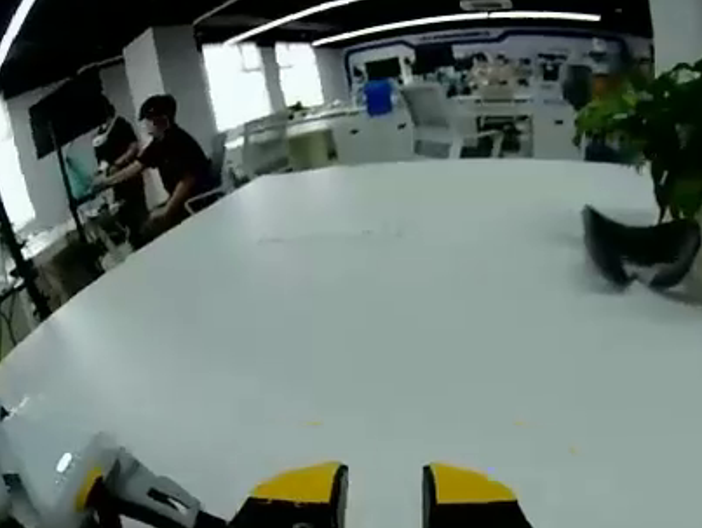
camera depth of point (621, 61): 3395 mm
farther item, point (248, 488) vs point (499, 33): point (499, 33)
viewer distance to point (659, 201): 372 mm
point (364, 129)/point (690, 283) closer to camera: point (690, 283)
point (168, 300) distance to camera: 591 mm
